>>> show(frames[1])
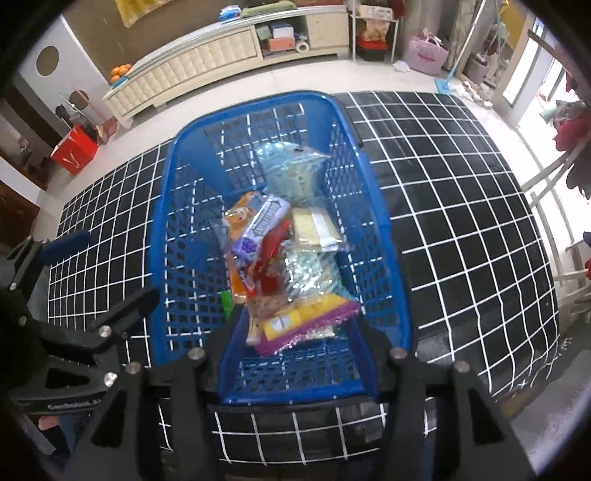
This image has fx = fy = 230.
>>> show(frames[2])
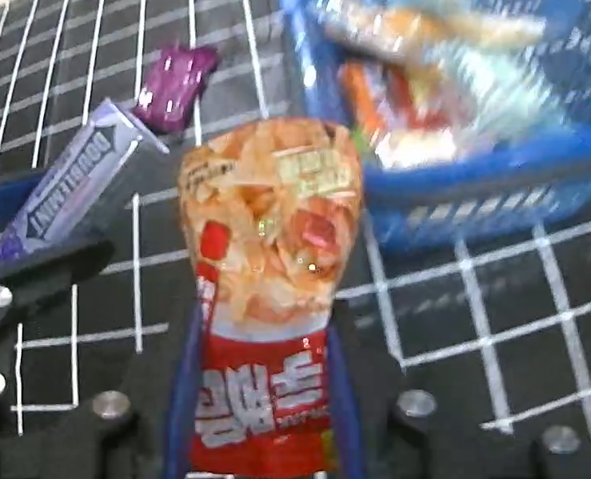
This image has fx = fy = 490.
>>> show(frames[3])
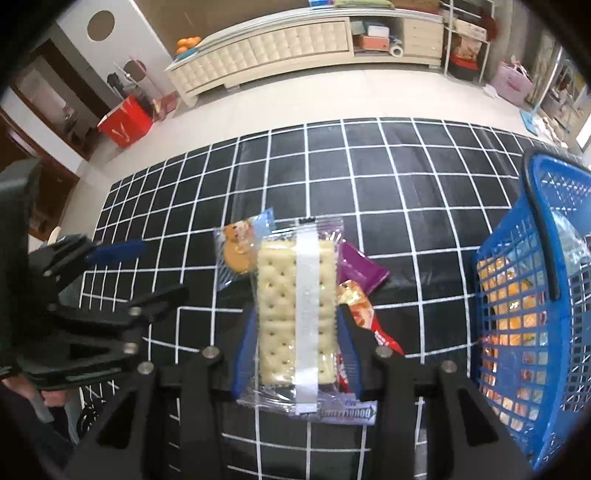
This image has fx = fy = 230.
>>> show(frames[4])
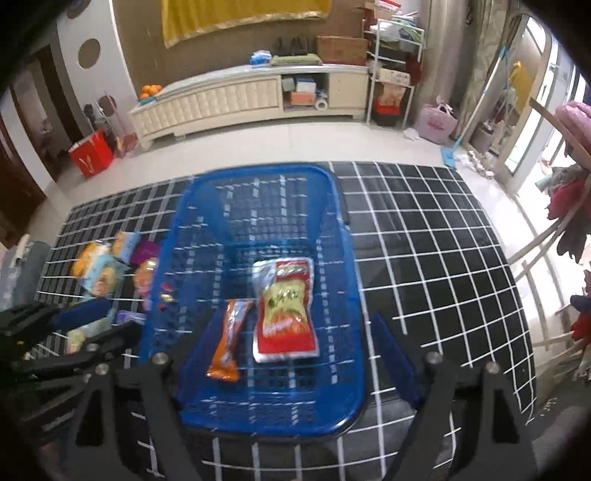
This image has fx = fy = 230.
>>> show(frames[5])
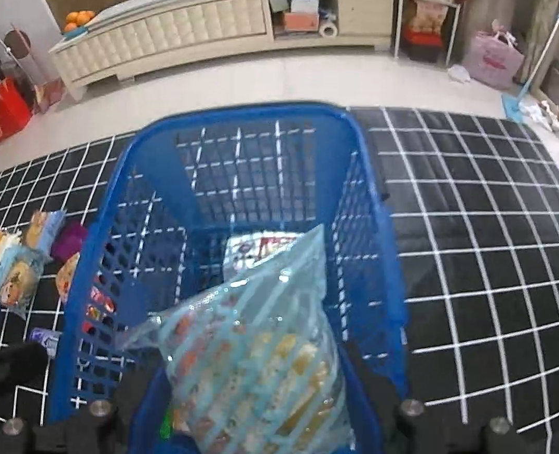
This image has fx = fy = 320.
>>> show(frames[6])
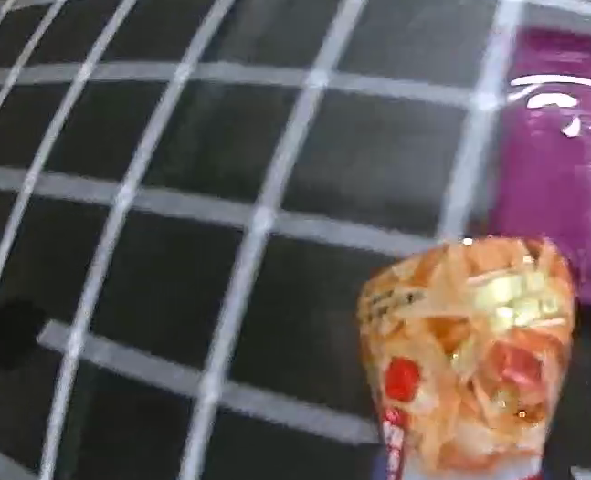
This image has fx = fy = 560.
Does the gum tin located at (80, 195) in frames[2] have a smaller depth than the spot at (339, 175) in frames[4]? yep
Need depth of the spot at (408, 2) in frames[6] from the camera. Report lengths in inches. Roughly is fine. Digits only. 6
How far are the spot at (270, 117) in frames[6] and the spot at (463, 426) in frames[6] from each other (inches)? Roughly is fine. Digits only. 4
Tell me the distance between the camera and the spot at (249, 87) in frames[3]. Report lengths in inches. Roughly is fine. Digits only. 44
